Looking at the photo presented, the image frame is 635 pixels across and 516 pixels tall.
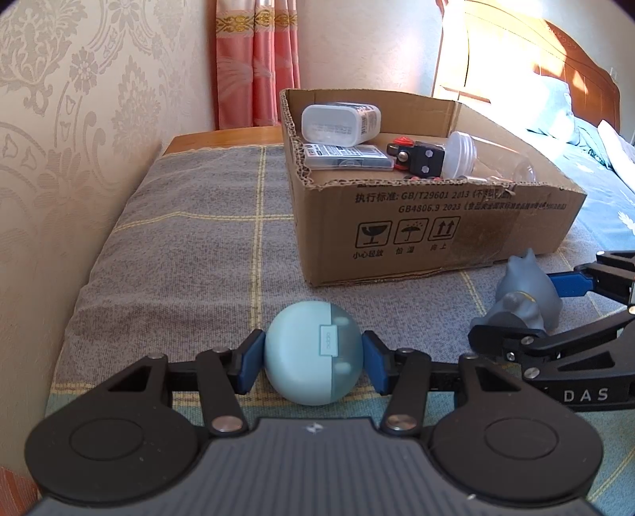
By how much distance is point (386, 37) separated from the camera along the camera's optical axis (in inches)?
40.86

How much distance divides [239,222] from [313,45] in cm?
124.2

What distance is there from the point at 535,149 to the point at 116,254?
1.324 feet

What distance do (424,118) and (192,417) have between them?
0.423 m

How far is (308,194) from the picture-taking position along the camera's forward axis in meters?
0.139

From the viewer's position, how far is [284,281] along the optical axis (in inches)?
7.64

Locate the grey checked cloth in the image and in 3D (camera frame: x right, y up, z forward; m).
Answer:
[206,245], at (-0.080, 0.015, 0.210)

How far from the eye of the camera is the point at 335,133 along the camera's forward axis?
0.894 ft

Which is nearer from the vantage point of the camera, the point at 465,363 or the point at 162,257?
the point at 465,363

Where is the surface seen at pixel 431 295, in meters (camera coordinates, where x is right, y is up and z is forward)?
(0.081, -0.020, 0.193)

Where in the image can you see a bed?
[586, 131]

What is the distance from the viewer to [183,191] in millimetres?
255

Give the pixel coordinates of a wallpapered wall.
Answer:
(59, 138)

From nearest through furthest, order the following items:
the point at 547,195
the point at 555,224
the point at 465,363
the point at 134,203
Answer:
the point at 465,363
the point at 547,195
the point at 555,224
the point at 134,203

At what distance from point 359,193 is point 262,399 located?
11.5 cm

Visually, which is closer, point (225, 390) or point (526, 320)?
point (225, 390)

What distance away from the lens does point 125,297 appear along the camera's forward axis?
0.557 feet

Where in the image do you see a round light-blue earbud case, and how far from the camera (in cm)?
(313, 362), 12.6 cm

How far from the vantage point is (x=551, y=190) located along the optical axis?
159 mm

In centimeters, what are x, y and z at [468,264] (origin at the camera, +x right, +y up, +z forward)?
(11.7, 0.2, 20.3)

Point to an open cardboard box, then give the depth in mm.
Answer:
[428,223], 165 mm

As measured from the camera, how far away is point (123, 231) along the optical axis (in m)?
0.220
